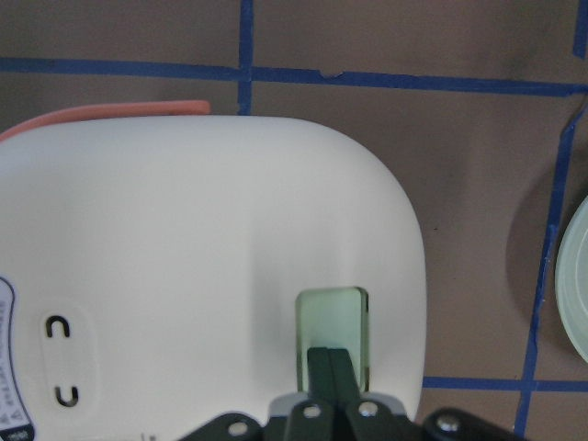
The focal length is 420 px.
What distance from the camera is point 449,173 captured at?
32.6cm

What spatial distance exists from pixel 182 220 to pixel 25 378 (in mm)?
78

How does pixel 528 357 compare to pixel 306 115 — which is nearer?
pixel 306 115

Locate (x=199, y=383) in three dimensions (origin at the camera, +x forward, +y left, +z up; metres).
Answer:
(0.148, 0.035, -0.058)

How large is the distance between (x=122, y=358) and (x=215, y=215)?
5.9 centimetres

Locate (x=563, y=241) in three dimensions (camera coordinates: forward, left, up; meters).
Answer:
(0.315, -0.196, -0.018)

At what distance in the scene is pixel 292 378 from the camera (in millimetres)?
150

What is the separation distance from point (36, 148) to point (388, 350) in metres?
0.142

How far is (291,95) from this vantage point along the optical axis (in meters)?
0.314

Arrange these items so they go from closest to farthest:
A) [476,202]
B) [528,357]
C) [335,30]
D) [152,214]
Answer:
[152,214], [335,30], [476,202], [528,357]

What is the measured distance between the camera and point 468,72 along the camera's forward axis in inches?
12.35

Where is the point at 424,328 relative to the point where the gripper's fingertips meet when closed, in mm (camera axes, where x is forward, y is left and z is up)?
(2, -37, 18)

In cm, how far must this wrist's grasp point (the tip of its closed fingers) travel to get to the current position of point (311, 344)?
2.1

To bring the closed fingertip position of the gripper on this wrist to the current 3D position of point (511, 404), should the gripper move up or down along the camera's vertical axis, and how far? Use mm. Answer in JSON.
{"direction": "down", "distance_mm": 99}

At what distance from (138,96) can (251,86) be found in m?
0.083

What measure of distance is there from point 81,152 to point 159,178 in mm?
29

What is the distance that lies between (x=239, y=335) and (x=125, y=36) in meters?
0.255

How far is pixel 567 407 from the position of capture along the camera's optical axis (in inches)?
14.20

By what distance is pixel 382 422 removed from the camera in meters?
0.108

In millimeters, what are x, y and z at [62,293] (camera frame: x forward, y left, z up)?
(143, 80, -26)

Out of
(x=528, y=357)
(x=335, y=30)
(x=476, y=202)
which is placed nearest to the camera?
(x=335, y=30)

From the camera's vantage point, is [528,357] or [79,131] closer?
[79,131]

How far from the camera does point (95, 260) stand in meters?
0.142

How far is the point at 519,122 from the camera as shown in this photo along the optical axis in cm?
32.1

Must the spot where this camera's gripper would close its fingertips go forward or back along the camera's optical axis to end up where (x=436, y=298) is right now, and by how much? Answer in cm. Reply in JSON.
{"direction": "forward", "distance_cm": 18.3}

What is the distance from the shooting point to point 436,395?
0.356m
